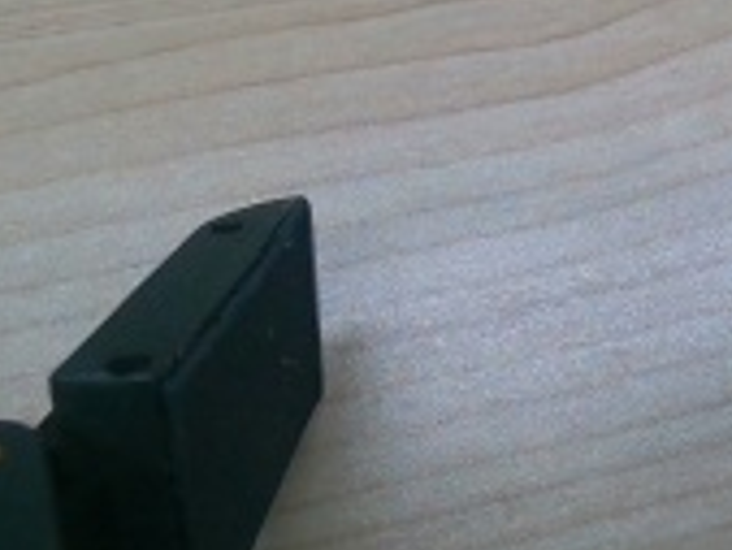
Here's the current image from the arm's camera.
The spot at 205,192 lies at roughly 0.125 m from the camera.
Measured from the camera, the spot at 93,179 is 0.128 m away.
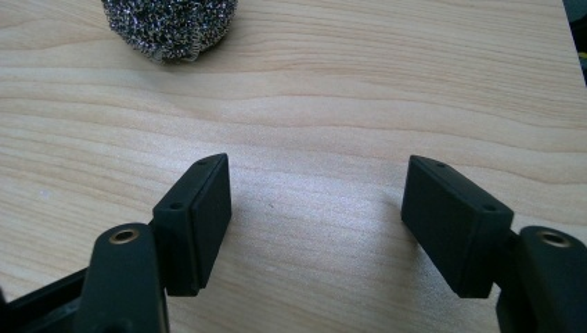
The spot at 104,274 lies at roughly 0.052 m from the camera.
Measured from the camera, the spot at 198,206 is 0.068 m away.
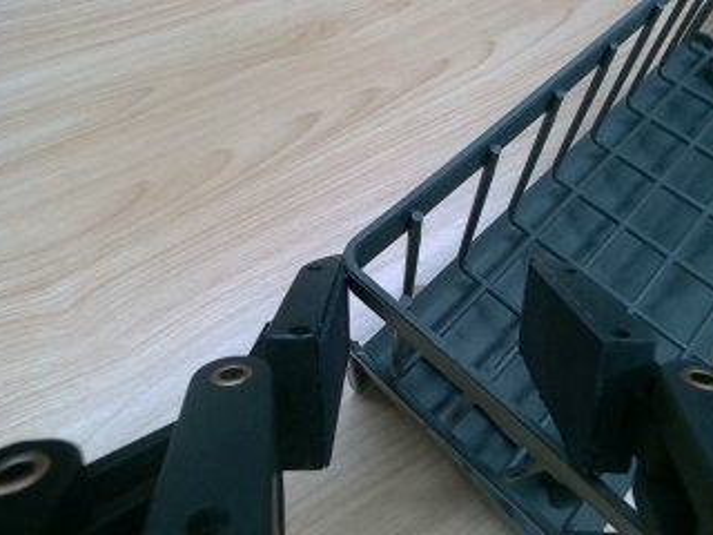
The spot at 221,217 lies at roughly 0.227 m from the camera.
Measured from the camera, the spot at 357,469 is 0.175 m away.
